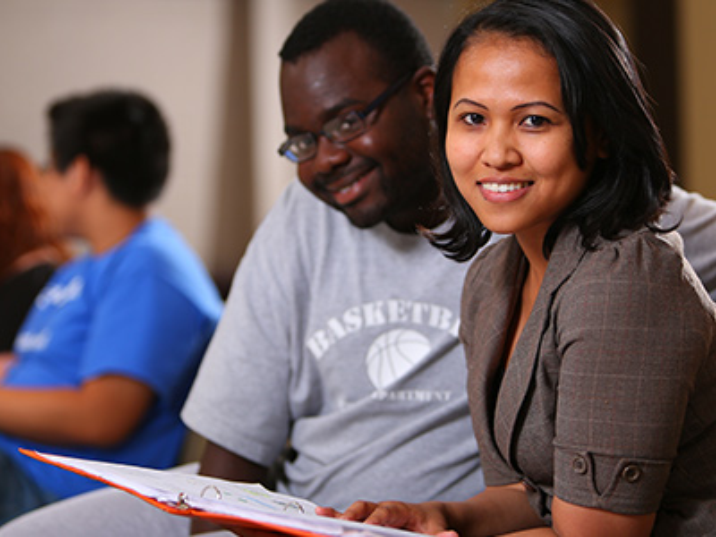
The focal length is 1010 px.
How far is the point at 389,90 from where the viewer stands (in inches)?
51.9

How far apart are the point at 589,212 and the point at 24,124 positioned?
730 centimetres

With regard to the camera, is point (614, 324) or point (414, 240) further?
point (414, 240)

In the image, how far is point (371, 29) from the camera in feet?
4.38

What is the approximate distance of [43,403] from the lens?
75.5 inches

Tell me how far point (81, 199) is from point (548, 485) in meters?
1.49

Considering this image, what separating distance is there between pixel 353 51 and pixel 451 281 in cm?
33

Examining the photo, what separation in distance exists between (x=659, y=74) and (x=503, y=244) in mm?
3878

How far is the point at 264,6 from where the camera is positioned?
7245 mm

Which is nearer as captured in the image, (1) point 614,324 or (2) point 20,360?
(1) point 614,324

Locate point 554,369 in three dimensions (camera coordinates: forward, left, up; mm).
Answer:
(889, -172, -89)

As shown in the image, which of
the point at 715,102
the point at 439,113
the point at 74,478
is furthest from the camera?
the point at 715,102

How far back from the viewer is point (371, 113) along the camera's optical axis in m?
1.30

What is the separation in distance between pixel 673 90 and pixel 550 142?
13.0ft

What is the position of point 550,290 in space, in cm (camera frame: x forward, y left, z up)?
(90, -17, -2)

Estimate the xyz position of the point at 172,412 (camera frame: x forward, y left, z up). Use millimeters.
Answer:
(1965, 363, -282)

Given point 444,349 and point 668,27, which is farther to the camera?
point 668,27

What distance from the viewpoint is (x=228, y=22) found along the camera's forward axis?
25.3 ft

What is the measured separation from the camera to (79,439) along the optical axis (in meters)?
1.87

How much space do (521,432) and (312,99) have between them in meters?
0.57

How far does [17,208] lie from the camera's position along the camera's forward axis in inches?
104

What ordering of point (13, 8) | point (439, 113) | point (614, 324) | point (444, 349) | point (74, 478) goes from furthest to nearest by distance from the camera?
point (13, 8) > point (74, 478) > point (444, 349) > point (439, 113) > point (614, 324)

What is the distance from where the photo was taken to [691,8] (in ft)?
14.9
